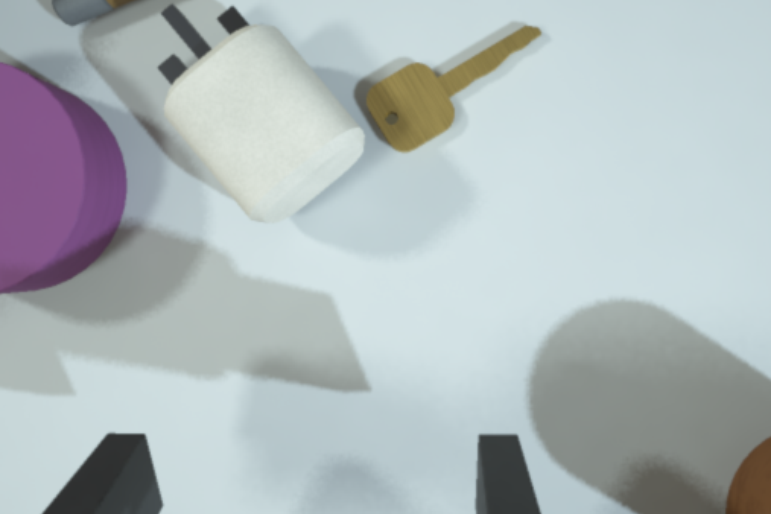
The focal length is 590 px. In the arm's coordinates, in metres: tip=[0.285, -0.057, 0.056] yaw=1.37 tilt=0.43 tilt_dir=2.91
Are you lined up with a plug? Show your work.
Plug: pixel (257, 116)
Where the gripper would land: (336, 427)
Offset right in the picture ≈ -0.014 m
Offset up in the picture ≈ 0.086 m
Picture right, in the arm's axes = (cos(yaw), sin(yaw)) = (cos(1.37), sin(1.37)) = (0.199, 0.980)
Picture up, in the arm's axes = (-sin(yaw), cos(yaw)) = (-0.980, 0.199)
Move = offset right × picture right + offset up × picture up = -0.014 × (0.199, 0.980) + 0.086 × (-0.980, 0.199) = (-0.087, 0.003) m
Goal = tip + move = (0.285, -0.057) + (-0.087, 0.003) = (0.198, -0.054) m
Length of the move = √((-0.087)² + 0.003²) = 0.087 m
Lined up (within 0.02 m)? 0.087 ≥ 0.02, so no
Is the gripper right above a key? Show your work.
Key: pixel (432, 93)
Where the gripper would land: (336, 427)
Offset right in the picture ≈ 0.030 m
Offset up in the picture ≈ 0.099 m
Picture right, in the arm's axes = (cos(yaw), sin(yaw)) = (cos(1.37), sin(1.37)) = (0.199, 0.980)
Picture up, in the arm's axes = (-sin(yaw), cos(yaw)) = (-0.980, 0.199)
Move = offset right × picture right + offset up × picture up = 0.030 × (0.199, 0.980) + 0.099 × (-0.980, 0.199) = (-0.091, 0.049) m
Goal = tip + move = (0.285, -0.057) + (-0.091, 0.049) = (0.194, -0.008) m
Length of the move = √((-0.091)² + 0.049²) = 0.103 m
Lined up (within 0.02 m)? 0.103 ≥ 0.02, so no
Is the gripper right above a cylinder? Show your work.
Cylinder: pixel (19, 181)
Where the gripper would land: (336, 427)
Offset right in the picture ≈ -0.080 m
Offset up in the picture ≈ 0.071 m
Picture right, in the arm's axes = (cos(yaw), sin(yaw)) = (cos(1.37), sin(1.37)) = (0.199, 0.980)
Picture up, in the arm's axes = (-sin(yaw), cos(yaw)) = (-0.980, 0.199)
Move = offset right × picture right + offset up × picture up = -0.080 × (0.199, 0.980) + 0.071 × (-0.980, 0.199) = (-0.085, -0.064) m
Goal = tip + move = (0.285, -0.057) + (-0.085, -0.064) = (0.200, -0.121) m
Length of the move = √((-0.085)² + (-0.064)²) = 0.106 m
Lined up (within 0.02 m)? 0.106 ≥ 0.02, so no
